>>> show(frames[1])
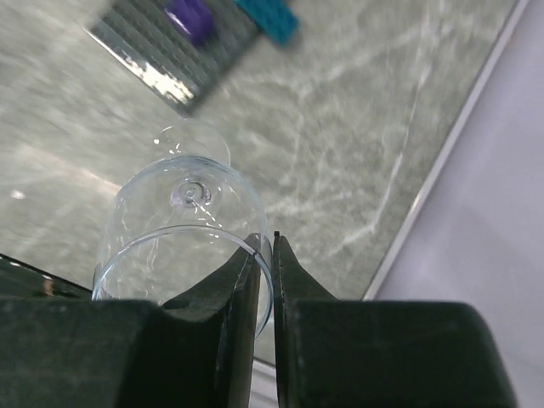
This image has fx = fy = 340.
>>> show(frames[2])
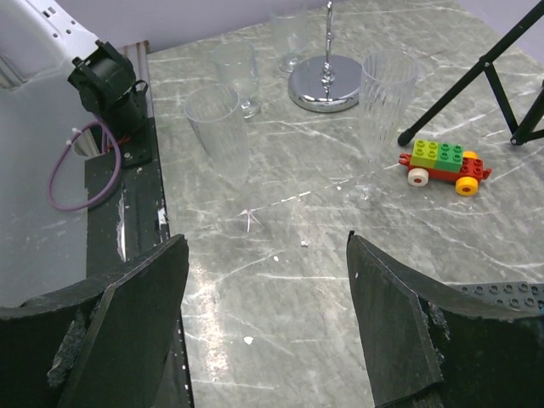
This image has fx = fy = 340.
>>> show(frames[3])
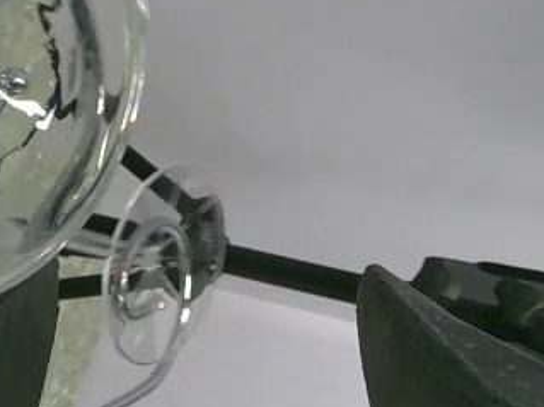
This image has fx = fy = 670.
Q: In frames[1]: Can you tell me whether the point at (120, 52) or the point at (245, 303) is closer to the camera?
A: point at (245, 303)
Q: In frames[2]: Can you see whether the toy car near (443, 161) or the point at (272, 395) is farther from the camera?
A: toy car near (443, 161)
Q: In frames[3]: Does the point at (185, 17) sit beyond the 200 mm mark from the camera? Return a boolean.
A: true
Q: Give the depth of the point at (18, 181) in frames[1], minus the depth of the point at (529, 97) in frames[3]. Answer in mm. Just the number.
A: -148
